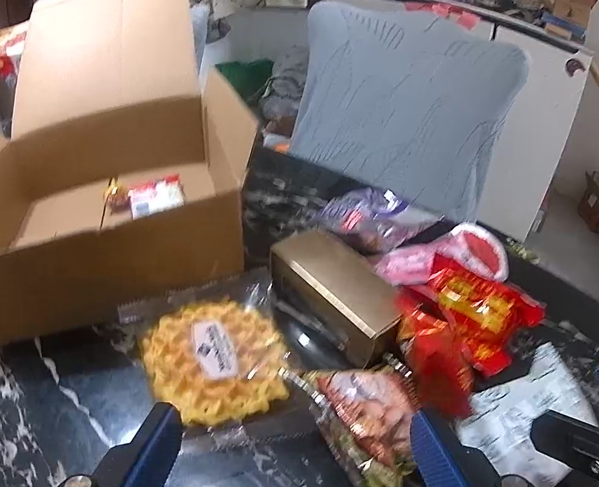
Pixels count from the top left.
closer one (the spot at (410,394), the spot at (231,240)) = spot at (410,394)
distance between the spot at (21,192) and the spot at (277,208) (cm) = 30
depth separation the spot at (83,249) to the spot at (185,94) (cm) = 19
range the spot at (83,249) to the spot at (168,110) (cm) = 25
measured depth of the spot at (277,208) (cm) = 37
